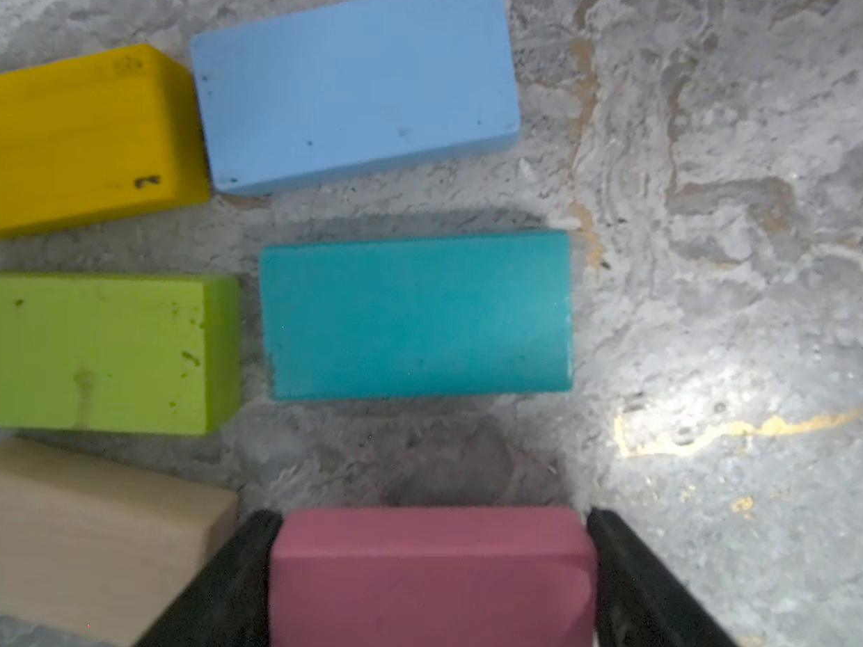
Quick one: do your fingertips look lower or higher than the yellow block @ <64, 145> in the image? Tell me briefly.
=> The fingertips are lower in the image.
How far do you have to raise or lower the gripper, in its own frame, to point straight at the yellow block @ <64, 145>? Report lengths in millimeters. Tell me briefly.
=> It's 67mm up.
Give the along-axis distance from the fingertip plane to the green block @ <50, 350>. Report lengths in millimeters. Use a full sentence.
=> The along-axis distance from the fingertips to the green block @ <50, 350> works out to 17mm.
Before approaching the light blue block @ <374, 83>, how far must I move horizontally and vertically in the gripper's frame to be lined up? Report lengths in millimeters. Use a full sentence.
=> It's 12mm to the left and 78mm up in the gripper's frame.
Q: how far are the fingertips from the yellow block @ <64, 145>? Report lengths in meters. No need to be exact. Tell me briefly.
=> The yellow block @ <64, 145> lies roughly 0.11m from the fingertips.
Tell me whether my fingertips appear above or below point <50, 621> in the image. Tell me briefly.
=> In the image, the fingertips are above point <50, 621>.
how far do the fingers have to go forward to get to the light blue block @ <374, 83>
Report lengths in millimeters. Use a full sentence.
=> The forward offset of the light blue block @ <374, 83> from the gripper's fingertips along the gripper's axis is 31mm.
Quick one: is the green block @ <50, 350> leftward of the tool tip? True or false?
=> true
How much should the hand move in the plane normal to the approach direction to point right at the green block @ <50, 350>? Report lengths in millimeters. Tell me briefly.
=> Move the gripper 80mm to the left and 31mm up.
